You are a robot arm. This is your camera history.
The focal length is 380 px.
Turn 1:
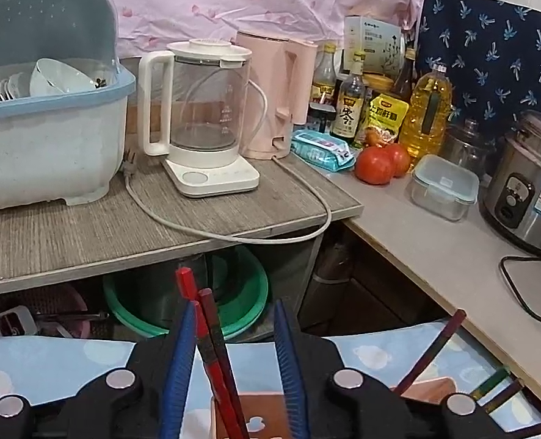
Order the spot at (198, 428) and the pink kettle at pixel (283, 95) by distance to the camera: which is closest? the spot at (198, 428)
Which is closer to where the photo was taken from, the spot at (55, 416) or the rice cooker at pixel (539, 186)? the spot at (55, 416)
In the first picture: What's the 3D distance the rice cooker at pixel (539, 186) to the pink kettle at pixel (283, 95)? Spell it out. five hundred forty-three millimetres
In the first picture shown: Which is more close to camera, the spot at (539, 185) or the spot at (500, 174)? the spot at (539, 185)
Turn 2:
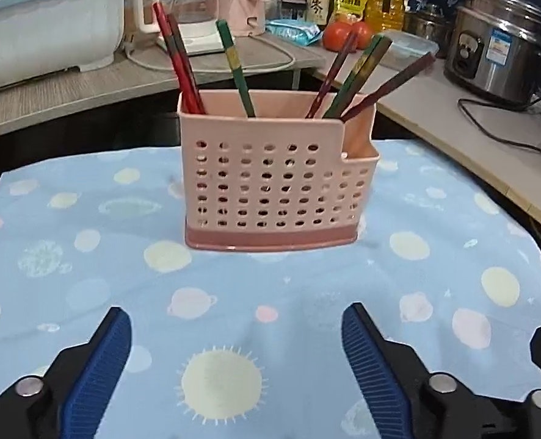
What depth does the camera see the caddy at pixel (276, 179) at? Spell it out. three hundred thirty-four millimetres
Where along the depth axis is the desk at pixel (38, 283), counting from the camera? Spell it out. three hundred thirteen millimetres
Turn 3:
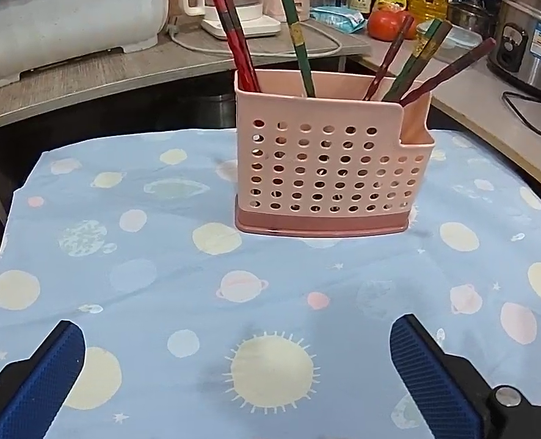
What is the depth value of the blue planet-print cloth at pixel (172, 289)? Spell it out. three hundred fourteen millimetres
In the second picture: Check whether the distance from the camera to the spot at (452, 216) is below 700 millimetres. yes
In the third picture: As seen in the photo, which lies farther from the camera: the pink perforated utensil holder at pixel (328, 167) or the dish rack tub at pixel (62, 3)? the dish rack tub
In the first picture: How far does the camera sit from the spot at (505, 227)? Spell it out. six hundred eighty-five millimetres
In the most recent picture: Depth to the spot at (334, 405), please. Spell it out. two hundred forty-six millimetres
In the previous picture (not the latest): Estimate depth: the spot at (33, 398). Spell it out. sixty-one millimetres
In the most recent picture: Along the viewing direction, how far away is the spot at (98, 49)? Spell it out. five hundred sixty-seven millimetres
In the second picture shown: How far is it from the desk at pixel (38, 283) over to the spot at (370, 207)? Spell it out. three hundred eighty-six millimetres
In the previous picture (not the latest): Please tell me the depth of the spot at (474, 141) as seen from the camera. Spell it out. five hundred seventy millimetres
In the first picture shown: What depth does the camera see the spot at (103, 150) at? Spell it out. four hundred sixty-six millimetres
